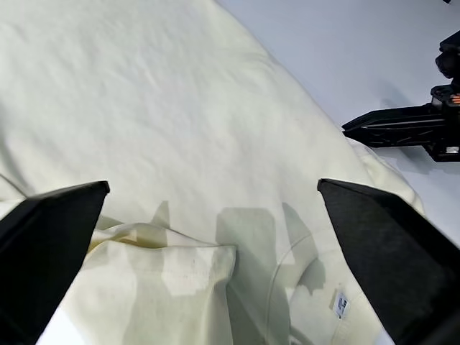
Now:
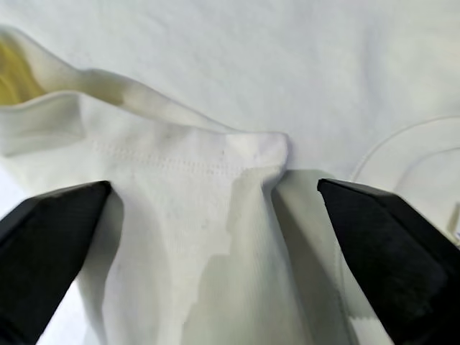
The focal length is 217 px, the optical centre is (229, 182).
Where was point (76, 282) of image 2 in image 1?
out of view
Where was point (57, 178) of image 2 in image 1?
[92, 285]
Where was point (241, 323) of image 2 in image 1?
out of view
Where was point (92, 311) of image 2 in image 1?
out of view
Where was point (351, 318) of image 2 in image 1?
out of view
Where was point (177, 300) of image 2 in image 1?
out of view
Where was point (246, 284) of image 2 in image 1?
out of view
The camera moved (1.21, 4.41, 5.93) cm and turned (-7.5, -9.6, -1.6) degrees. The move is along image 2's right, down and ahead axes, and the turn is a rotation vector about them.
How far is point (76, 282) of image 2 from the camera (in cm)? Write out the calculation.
In image 1: out of view, so can't triangulate
Estimated depth ~ 8.2 cm
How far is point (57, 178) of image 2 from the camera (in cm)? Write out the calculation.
In image 1: (92, 285)
Lens distortion: small
With the camera's turn undone = (92, 285) rotated by (7.5, 9.6, 1.6) degrees = (141, 242)
Shift in x = 141 - 57 = 84 px
Pixels from centre = 141 - 229 = -88 px
Depth = (focal length * move right - pixels from centre * move ahead) / shift = (217 * 1.21 - (-88) * 5.93) / 84 = (262.57 - (-521.84)) / 84 = 784.41 / 84 = 9.3 cm
